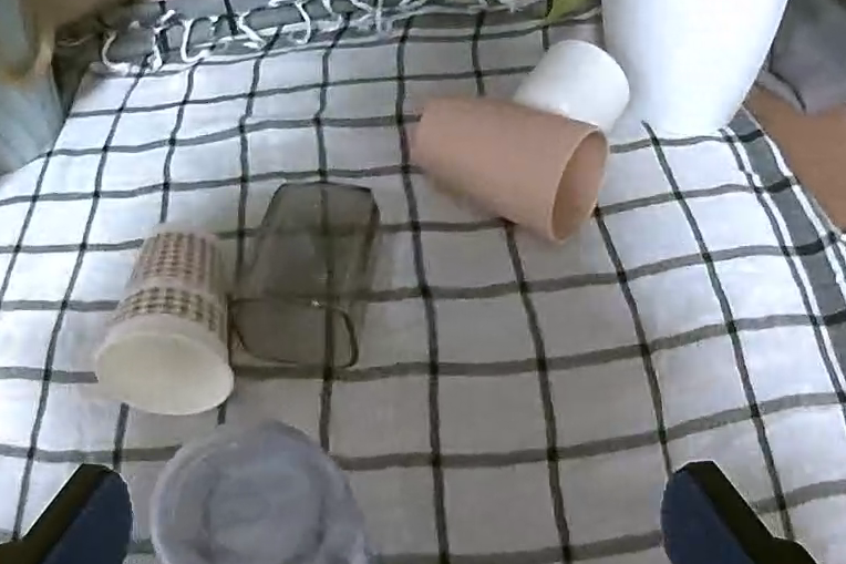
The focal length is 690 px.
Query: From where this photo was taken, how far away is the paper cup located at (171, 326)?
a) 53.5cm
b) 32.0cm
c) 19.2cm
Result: b
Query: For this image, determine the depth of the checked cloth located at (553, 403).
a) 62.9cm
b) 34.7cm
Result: b
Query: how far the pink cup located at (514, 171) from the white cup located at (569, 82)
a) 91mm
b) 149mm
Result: a
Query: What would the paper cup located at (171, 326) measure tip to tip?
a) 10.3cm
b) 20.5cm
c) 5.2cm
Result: a
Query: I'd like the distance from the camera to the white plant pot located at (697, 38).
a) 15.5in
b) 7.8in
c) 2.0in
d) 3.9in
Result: a
